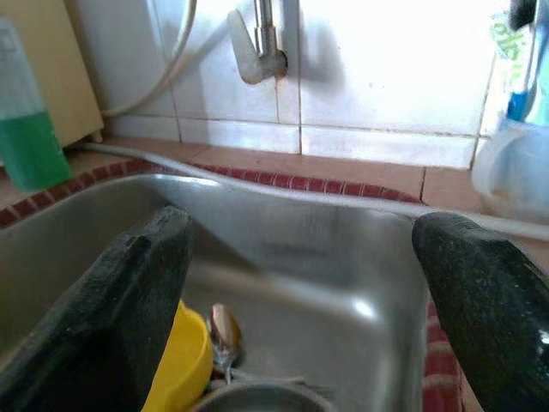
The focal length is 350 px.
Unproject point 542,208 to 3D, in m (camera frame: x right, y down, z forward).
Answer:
(0.193, 0.005, 0.246)

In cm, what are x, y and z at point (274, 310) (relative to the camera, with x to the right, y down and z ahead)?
(0.0, 12.9, 40.7)

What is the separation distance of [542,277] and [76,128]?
53.5 centimetres

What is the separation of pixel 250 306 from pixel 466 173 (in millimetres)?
281

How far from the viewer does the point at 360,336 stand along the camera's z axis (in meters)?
0.354

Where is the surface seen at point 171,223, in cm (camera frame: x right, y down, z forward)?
(-2.6, 0.6, 8.7)

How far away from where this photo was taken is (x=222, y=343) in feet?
1.183

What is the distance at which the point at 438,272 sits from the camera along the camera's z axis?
88mm

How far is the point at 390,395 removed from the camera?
0.296 m

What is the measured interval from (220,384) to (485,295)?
1.050ft

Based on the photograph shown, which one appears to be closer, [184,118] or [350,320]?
[350,320]

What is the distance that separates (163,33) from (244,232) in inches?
10.82

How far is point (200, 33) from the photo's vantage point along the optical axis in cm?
41.6

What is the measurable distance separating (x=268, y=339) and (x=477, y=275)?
0.338 m

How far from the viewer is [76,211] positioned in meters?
0.402

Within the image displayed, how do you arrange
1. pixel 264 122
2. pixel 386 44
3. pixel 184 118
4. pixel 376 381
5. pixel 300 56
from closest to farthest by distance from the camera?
pixel 376 381 < pixel 386 44 < pixel 300 56 < pixel 264 122 < pixel 184 118

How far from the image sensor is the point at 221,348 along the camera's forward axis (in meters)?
0.359

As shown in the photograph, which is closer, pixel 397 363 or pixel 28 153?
pixel 397 363

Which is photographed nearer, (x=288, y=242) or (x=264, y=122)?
(x=288, y=242)

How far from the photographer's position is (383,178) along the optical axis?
1.168 ft

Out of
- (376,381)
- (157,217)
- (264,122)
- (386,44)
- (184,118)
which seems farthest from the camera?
(184,118)

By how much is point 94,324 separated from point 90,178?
0.419m

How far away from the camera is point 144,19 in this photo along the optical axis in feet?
1.439
